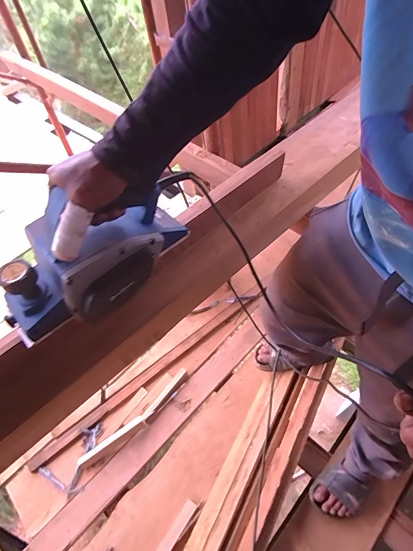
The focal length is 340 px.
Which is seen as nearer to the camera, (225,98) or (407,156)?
(407,156)

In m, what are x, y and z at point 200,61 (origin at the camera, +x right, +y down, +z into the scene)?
(-0.006, -0.220, 0.345)

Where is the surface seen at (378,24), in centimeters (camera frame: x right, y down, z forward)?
(11.8, -17.3, 23.0)

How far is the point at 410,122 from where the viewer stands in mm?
272

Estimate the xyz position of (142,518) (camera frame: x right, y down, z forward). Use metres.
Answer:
(-0.182, 0.684, 0.970)

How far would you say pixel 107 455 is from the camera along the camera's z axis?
1067 millimetres

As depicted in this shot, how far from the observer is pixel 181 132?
389mm

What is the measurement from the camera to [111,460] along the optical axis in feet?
3.48

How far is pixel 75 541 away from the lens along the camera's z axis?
3.116 ft

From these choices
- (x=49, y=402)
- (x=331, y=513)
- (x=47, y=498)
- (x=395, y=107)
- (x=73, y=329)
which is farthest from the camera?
(x=47, y=498)

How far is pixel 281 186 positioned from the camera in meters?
0.68

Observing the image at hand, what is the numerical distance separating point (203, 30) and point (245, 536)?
1057 mm

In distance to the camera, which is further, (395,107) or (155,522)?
(155,522)

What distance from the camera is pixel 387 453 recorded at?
75.0 cm

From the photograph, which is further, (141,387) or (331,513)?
(141,387)

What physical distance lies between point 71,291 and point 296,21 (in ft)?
1.25

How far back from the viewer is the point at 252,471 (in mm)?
955

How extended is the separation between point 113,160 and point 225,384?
3.145 feet

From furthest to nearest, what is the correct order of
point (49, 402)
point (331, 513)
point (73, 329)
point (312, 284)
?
point (331, 513) → point (312, 284) → point (73, 329) → point (49, 402)

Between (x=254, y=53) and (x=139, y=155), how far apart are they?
0.533 feet

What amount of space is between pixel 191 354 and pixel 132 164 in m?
0.95

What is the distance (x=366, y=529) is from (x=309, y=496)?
148 millimetres

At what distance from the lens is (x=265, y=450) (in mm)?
982
